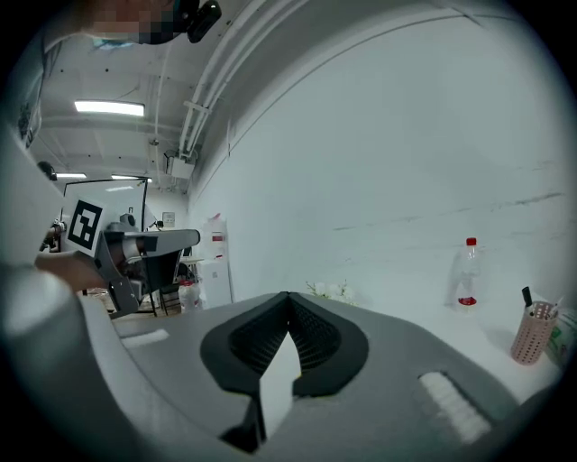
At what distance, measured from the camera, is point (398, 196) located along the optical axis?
0.40 metres

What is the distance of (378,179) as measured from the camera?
1.453ft

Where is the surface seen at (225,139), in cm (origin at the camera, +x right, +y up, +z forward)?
(-84.9, 118.0, 154.0)

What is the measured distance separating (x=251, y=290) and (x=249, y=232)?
0.48 m

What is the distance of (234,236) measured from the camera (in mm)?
1240

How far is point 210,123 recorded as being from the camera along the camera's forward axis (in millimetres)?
2077

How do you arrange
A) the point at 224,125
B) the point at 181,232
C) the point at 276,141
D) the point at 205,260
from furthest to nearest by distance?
the point at 224,125
the point at 205,260
the point at 276,141
the point at 181,232

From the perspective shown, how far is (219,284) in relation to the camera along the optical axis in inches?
48.30

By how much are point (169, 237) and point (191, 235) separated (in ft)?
0.10

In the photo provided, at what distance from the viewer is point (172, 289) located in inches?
54.85

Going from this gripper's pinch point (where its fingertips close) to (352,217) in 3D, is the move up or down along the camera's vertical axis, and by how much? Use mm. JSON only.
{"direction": "up", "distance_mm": 96}

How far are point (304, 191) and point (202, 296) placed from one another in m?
1.41

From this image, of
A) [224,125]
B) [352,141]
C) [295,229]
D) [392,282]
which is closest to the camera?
[392,282]

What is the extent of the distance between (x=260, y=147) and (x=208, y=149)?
1933mm

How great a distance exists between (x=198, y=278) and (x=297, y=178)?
55.21 inches

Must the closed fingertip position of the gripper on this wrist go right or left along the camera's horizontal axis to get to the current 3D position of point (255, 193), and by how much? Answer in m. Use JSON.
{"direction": "left", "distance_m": 0.248}

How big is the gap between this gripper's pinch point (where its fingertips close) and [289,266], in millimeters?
665

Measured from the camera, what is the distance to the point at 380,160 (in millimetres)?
431

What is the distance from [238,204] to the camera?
3.894 ft

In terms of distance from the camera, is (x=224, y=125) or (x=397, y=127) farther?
(x=224, y=125)

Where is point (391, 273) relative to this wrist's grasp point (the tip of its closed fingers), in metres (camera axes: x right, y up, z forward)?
(0.375, -0.113, 0.303)

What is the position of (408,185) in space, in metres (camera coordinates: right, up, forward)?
(0.410, 0.145, 0.368)

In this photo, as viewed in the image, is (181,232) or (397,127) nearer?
(181,232)

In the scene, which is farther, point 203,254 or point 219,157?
point 219,157

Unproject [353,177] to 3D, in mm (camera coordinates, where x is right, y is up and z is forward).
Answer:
(264, 206, 509)

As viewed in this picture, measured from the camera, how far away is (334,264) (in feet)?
1.87

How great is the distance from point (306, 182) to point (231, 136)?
1404mm
